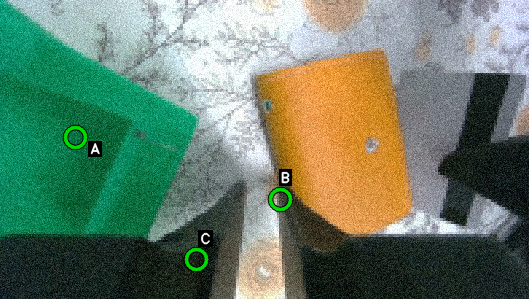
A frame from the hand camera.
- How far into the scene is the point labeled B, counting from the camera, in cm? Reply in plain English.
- I'd estimate 12.6 cm.
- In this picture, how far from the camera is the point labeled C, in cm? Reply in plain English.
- It's about 4.6 cm away.
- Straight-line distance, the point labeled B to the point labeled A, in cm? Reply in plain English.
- Around 9.8 cm, point to point.
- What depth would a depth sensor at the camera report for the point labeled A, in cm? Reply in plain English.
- Close to 12.1 cm.
